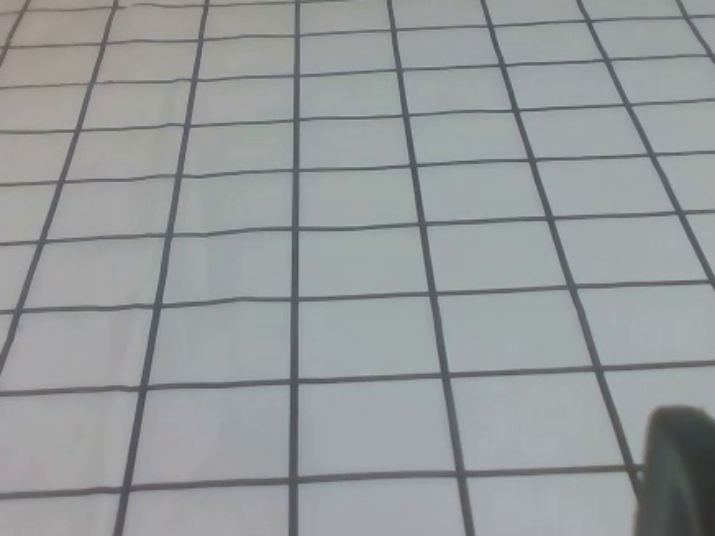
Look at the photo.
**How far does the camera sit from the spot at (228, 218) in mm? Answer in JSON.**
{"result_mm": 383}

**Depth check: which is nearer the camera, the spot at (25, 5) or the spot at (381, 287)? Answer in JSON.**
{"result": "spot at (381, 287)"}

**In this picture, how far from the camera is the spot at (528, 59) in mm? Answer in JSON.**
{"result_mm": 479}

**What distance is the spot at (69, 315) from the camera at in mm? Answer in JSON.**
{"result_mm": 341}

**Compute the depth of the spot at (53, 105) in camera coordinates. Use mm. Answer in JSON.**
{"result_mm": 451}

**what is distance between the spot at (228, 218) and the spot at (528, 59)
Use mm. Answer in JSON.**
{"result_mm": 182}

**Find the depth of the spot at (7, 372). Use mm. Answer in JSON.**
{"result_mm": 321}

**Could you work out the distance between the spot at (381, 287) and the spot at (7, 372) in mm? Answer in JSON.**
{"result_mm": 129}

